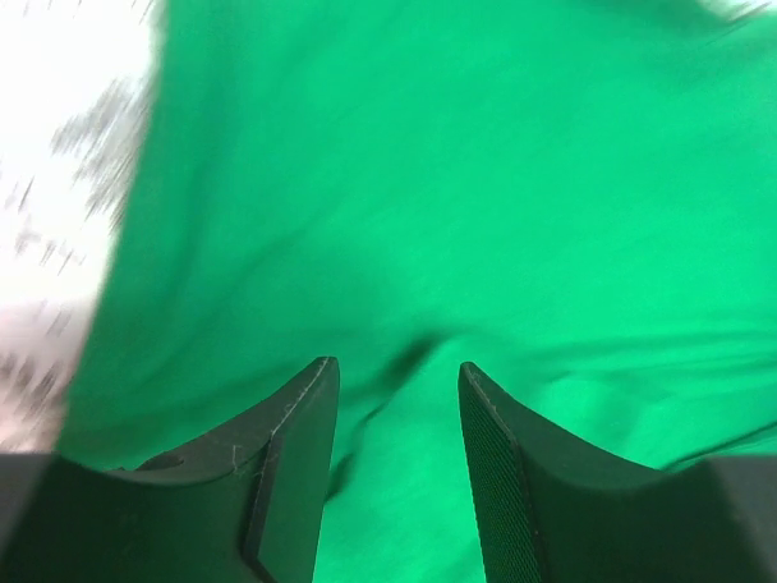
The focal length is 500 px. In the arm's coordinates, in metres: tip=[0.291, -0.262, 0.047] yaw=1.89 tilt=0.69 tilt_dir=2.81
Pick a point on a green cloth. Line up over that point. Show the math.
Green cloth: pixel (555, 192)
Going straight down, the gripper lands at: (362, 342)
Error right in the image ~ 0.080 m
Error up in the image ~ 0.045 m
Image right, in the arm's axes = (cos(yaw), sin(yaw)) = (cos(1.89), sin(1.89)) = (-0.314, 0.949)
Image up, in the arm's axes = (-sin(yaw), cos(yaw)) = (-0.949, -0.314)
Move = error right * image right + error up * image up = 0.080 * (-0.314, 0.949) + 0.045 * (-0.949, -0.314) = (-0.068, 0.062) m
Goal = tip + move = (0.291, -0.262) + (-0.068, 0.062) = (0.223, -0.200) m
Length of the move = sqrt((-0.068)**2 + 0.062**2) = 0.092 m
Lined up already (within 0.02 m)? 0.092 >= 0.02, so no
